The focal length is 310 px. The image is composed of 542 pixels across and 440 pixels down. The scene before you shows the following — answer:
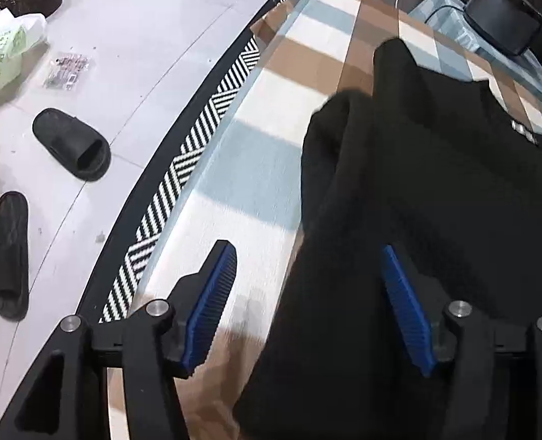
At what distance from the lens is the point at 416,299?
83 mm

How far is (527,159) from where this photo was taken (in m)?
0.309

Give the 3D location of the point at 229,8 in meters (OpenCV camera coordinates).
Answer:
(-0.225, -0.968, 1.221)

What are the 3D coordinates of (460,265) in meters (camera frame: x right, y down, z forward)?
(0.112, 0.032, 0.164)

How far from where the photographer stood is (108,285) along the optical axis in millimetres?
623

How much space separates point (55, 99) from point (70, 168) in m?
0.313

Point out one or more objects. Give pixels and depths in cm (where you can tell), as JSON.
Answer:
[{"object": "tabletop", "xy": [267, 132], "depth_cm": 23.9}, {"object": "zigzag rug", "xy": [195, 132], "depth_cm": 85.7}, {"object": "floor", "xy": [139, 14], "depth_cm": 106.8}, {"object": "black garment", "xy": [470, 202]}]

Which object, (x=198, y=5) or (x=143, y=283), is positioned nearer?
(x=143, y=283)

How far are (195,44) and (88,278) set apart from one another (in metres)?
0.916

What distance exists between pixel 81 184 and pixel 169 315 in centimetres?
79.4

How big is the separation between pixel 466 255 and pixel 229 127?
7.54 inches

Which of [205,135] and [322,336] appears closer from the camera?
[322,336]

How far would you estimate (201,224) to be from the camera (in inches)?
7.66

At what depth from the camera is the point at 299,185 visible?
22.4cm

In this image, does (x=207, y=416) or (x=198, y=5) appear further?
(x=198, y=5)

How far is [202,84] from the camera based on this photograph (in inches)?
38.00

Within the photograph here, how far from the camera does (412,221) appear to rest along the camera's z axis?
174 millimetres

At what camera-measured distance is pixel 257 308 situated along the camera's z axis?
0.591 feet
